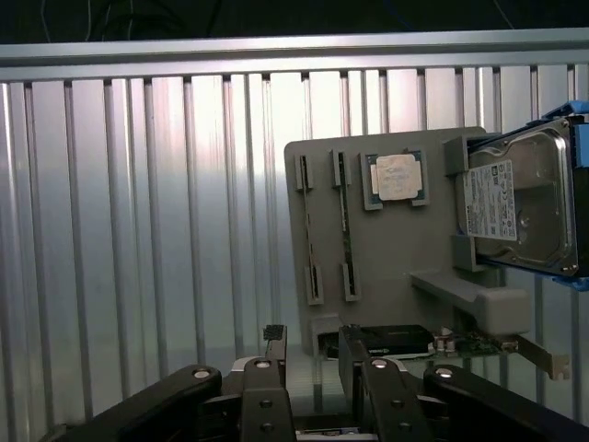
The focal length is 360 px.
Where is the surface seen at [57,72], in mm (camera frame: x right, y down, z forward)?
(-239, -155, 363)

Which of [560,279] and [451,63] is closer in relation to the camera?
[560,279]

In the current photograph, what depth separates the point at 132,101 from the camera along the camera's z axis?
0.365 m

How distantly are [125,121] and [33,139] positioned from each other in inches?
3.82

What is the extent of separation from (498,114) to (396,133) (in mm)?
115

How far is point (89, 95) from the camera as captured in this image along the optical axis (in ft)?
1.195

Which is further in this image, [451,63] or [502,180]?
[451,63]

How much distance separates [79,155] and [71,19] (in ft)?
3.911

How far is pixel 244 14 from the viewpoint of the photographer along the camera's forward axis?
3.777ft

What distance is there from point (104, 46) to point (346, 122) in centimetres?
25.6

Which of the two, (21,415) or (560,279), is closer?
(560,279)

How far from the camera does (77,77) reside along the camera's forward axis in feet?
1.193

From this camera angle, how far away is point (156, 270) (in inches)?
14.45

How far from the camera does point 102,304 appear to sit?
366 millimetres

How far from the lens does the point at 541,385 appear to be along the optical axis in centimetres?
38.4

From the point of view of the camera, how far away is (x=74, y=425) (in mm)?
367

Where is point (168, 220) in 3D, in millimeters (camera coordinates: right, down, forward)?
(-126, -5, 367)
